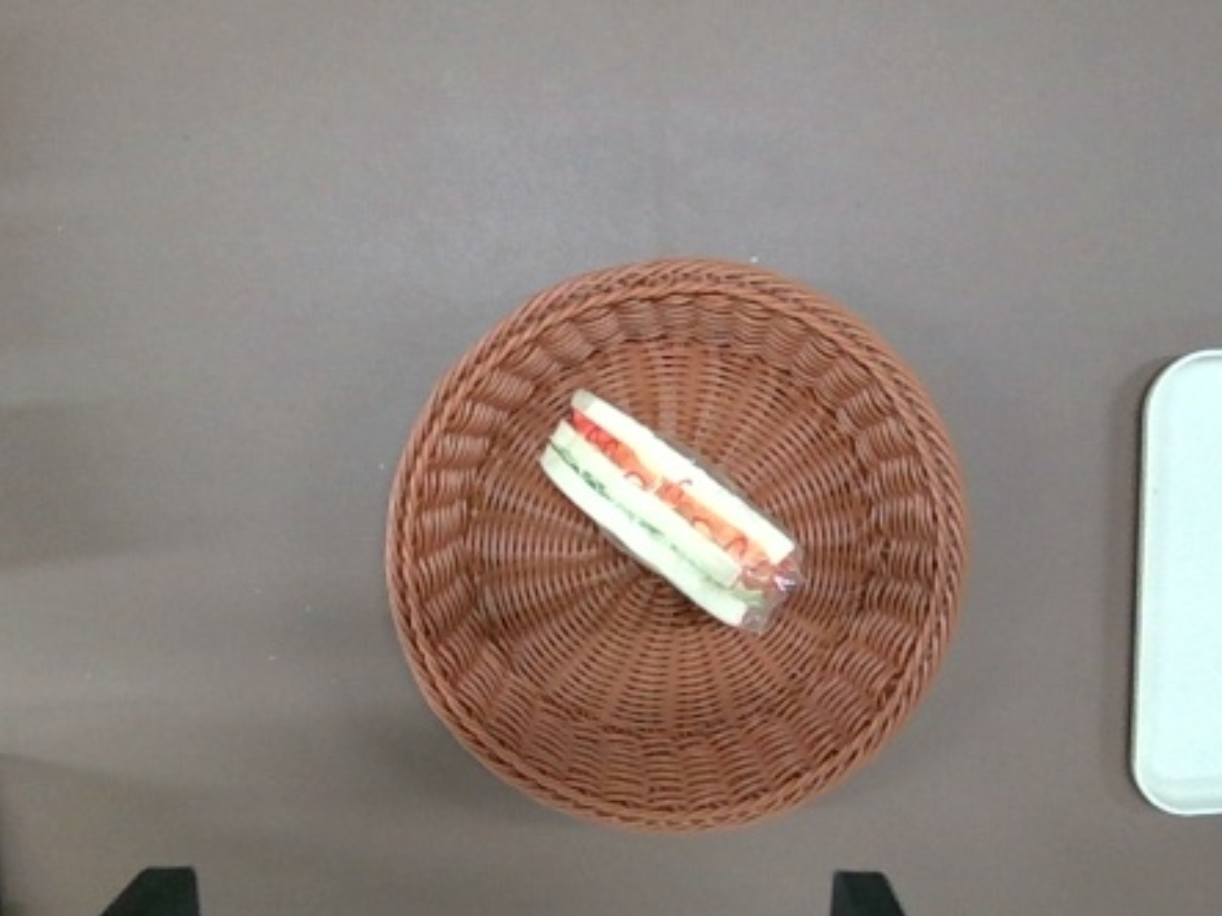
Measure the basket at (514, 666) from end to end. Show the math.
True size ≈ 29.1 cm
Edge pixels: (387, 544), (966, 544)
Size in the image = 966 − 387 = 579 px
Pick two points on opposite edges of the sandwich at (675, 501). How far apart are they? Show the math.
True size ≈ 5.3 cm
Edge pixels: (633, 556), (702, 467)
Size in the image = √((702 − 633)² + (556 − 467)²) = 113 px
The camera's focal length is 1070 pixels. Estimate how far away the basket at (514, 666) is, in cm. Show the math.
Distance = focal length × true size ÷ size in the image = 1070 × 29.1 ÷ 579 = 53.8 cm
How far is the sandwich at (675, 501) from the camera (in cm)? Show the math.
Distance = focal length × true size ÷ size in the image = 1070 × 5.3 ÷ 113 = 50.2 cm
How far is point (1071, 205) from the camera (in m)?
0.570
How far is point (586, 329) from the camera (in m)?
0.539
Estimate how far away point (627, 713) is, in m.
0.597
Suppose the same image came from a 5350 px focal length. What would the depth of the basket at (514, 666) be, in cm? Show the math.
Distance = focal length × true size ÷ size in the image = 5350 × 29.1 ÷ 579 = 268.9 cm
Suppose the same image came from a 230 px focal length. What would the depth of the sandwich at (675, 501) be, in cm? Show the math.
Distance = focal length × true size ÷ size in the image = 230 × 5.3 ÷ 113 = 10.8 cm
